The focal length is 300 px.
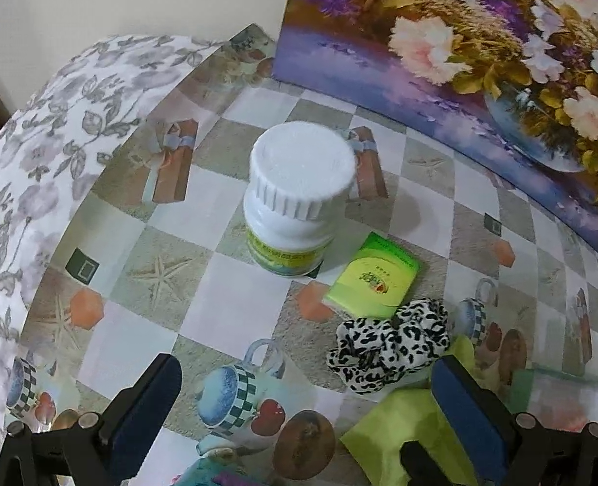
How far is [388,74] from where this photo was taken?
271 mm

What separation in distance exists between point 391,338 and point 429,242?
0.12 metres

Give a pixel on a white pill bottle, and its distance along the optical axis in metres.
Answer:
[296,196], 0.127 metres

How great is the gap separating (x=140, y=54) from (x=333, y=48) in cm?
28.1

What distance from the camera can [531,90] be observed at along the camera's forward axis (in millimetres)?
215

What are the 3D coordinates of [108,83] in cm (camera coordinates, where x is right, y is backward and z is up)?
(-25.2, -29.6, 22.0)

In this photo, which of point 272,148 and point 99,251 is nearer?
point 272,148

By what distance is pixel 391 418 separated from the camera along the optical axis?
167 millimetres

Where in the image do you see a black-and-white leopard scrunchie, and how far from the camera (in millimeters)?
(391, 345), 163 millimeters

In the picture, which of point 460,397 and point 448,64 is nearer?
point 460,397

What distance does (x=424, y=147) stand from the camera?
29.8 cm

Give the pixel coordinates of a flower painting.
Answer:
(500, 60)

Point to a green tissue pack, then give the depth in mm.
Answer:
(374, 276), 201 mm

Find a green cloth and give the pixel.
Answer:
(398, 439)

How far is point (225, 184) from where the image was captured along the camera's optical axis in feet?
0.80

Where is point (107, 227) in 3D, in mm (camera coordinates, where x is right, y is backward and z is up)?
(-152, -202, 15)

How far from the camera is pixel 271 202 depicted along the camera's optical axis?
0.446ft

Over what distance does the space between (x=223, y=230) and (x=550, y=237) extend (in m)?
0.38

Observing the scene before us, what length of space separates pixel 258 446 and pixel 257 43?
43.8 centimetres

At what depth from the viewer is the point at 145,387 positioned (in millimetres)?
81

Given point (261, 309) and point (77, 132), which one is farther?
point (77, 132)

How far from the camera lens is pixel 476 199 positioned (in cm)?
27.6
